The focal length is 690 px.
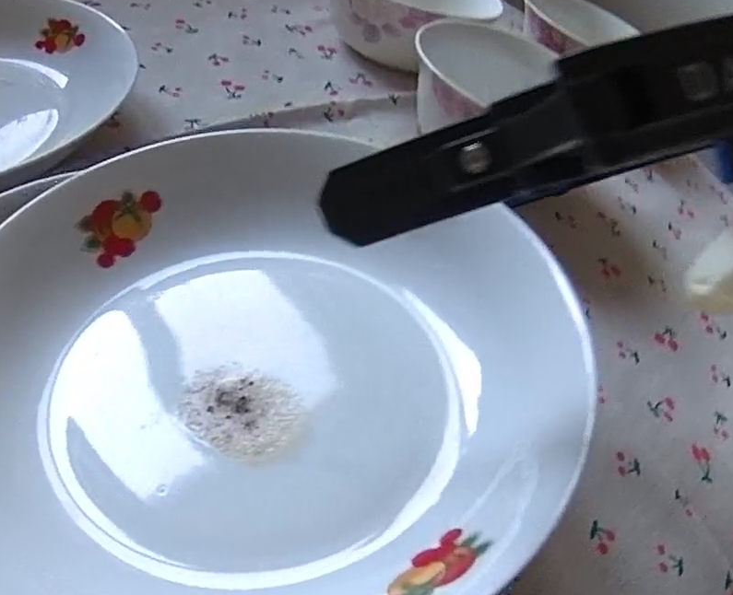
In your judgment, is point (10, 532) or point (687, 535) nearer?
point (10, 532)

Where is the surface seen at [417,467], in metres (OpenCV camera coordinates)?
(0.014, 0.043, 0.172)

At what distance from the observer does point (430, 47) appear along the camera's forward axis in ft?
1.079

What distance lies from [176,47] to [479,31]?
16.6 centimetres

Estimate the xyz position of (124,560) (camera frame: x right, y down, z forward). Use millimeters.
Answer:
(-56, 62, 147)

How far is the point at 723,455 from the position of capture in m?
0.268

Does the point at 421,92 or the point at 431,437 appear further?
the point at 421,92

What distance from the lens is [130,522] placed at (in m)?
0.155

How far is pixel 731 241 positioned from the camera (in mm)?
155

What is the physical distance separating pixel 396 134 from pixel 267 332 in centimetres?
17.8

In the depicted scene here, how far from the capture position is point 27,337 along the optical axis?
0.176m

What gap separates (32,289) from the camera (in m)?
0.181

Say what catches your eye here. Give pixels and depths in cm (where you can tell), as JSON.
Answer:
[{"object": "cherry-print cloth", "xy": [681, 445], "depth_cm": 26.3}, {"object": "bowls", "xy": [405, 3]}, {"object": "gritty residue", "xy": [243, 413], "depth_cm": 18.3}]

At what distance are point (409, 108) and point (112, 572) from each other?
294 mm

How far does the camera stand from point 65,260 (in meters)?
0.189

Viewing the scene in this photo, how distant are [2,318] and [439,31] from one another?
0.259m

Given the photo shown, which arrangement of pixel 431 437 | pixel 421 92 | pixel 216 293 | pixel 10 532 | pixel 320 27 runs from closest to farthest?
pixel 10 532, pixel 431 437, pixel 216 293, pixel 421 92, pixel 320 27

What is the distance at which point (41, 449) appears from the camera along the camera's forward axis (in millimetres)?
162
